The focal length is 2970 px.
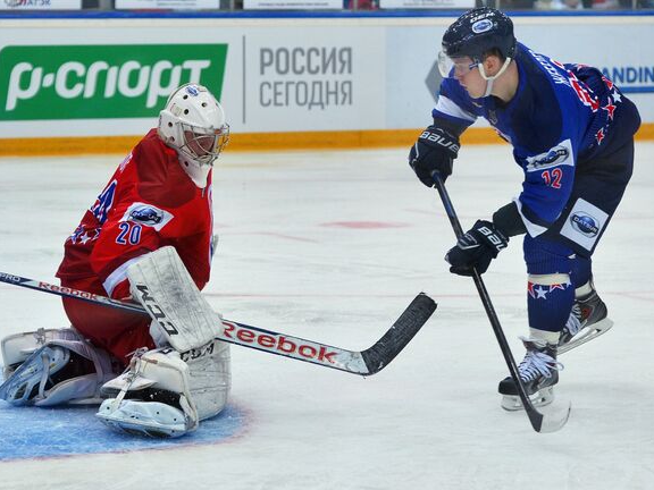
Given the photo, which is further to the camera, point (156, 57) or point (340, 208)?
point (156, 57)

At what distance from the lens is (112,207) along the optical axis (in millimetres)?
7634

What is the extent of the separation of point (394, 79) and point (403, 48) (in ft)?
0.91

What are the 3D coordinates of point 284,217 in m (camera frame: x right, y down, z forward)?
(-0.23, -0.15, 16.31)

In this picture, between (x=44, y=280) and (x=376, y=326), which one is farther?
(x=44, y=280)

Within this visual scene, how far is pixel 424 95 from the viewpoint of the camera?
2504 centimetres

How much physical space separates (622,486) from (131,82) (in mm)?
16966

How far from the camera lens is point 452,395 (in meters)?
8.09

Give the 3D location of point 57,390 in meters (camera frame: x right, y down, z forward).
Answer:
(-0.69, 0.38, 7.63)

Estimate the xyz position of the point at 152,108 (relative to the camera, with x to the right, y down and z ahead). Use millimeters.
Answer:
(-1367, -1073, 23259)

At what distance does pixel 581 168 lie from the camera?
8.11 m

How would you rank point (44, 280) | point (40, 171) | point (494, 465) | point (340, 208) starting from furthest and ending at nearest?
point (40, 171)
point (340, 208)
point (44, 280)
point (494, 465)

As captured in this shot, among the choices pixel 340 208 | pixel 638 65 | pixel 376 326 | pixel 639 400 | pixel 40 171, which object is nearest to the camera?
pixel 639 400

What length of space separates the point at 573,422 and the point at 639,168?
14.5m

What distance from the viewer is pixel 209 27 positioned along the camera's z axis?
77.2ft

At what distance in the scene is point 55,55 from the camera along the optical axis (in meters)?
22.6

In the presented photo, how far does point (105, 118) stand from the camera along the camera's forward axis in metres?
23.1

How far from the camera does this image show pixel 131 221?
7.35 metres

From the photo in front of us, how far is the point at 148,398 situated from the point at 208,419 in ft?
1.49

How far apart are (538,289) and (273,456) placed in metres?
1.38

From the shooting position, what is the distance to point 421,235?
14886 millimetres

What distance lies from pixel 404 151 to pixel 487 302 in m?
16.7
